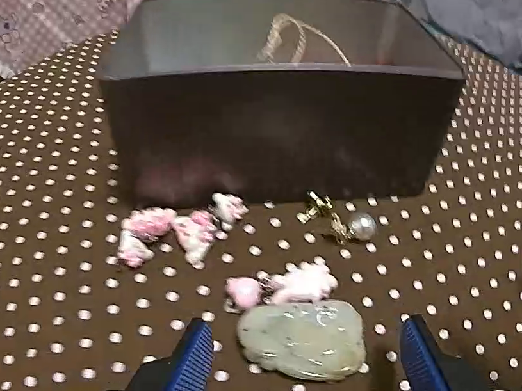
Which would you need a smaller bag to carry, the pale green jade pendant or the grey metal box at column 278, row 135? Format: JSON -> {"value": "the pale green jade pendant"}
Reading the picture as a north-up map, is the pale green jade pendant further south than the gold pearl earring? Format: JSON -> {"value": "yes"}
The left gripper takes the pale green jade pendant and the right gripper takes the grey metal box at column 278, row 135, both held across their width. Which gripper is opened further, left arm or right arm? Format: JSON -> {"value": "right arm"}
